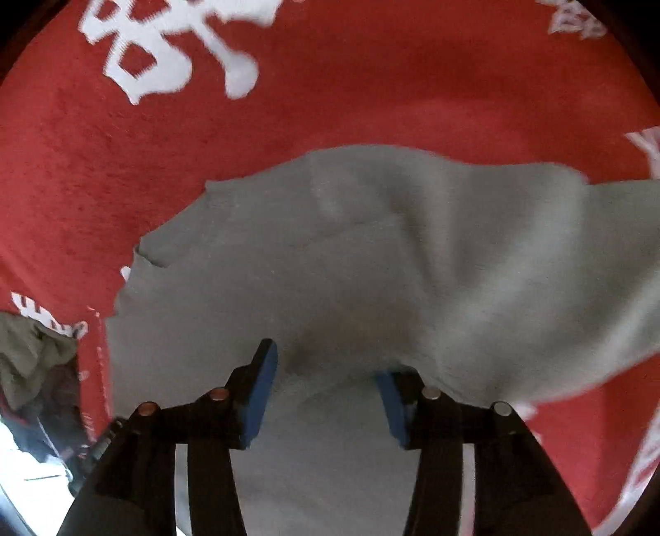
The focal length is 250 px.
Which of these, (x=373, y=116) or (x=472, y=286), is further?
(x=373, y=116)

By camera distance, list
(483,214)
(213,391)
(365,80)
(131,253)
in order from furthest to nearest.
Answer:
(131,253)
(365,80)
(483,214)
(213,391)

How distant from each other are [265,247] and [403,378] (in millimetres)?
107

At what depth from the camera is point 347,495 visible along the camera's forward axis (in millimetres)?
101

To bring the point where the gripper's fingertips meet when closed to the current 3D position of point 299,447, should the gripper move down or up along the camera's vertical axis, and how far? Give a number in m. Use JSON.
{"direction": "down", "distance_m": 0.058}

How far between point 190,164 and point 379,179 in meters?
0.163

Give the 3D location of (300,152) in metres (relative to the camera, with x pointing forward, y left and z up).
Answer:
(0.161, 0.014, 0.086)

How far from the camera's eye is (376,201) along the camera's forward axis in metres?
0.130

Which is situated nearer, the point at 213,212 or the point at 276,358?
the point at 276,358

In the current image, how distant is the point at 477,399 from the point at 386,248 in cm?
9.0

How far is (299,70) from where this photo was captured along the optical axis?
137 mm

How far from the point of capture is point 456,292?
0.107 m

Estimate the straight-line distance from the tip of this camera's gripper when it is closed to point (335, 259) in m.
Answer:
0.047

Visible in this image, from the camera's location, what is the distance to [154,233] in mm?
212

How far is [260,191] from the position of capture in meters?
0.160

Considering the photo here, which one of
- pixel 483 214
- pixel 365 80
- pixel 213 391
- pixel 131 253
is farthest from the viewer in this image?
pixel 131 253

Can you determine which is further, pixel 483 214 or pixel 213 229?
pixel 213 229

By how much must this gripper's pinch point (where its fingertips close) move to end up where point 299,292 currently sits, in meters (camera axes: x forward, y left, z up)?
(0.009, 0.013, 0.028)

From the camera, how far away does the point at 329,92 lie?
0.493 feet

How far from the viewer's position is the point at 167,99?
0.134 metres

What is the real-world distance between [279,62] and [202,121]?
0.076m

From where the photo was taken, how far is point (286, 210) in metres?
0.149

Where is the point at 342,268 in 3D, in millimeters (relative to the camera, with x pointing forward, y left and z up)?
(131, -11, 5)

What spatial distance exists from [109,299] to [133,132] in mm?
243

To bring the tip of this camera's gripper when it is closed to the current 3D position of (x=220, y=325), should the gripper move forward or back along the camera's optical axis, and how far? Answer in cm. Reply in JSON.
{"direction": "forward", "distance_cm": 2.8}

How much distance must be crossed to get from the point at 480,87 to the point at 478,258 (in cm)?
14.1

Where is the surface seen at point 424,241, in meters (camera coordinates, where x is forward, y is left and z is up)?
(0.118, -0.051, 0.018)
